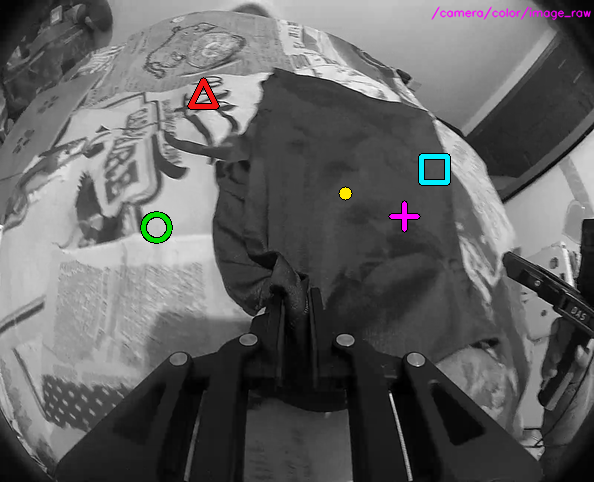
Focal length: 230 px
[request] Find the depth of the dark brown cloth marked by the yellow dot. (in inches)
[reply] approximately 6.8in
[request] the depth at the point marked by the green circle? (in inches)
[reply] approximately 5.9in
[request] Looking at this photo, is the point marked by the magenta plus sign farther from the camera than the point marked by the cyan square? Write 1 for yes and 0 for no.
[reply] 0
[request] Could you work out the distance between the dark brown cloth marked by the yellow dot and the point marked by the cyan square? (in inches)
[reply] approximately 5.6in
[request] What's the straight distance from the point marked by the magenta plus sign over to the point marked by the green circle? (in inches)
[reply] approximately 7.9in
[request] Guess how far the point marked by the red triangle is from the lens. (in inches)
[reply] approximately 10.9in
